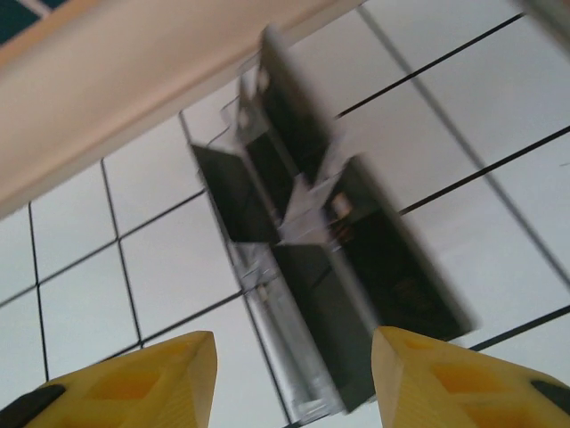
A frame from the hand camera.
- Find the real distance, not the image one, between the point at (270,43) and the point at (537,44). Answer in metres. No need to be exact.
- 0.21 m
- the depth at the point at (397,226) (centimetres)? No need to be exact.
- 14 cm
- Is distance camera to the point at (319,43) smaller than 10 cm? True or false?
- false
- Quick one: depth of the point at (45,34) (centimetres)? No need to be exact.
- 29 cm
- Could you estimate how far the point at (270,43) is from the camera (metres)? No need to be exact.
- 0.19 m
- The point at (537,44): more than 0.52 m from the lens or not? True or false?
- false
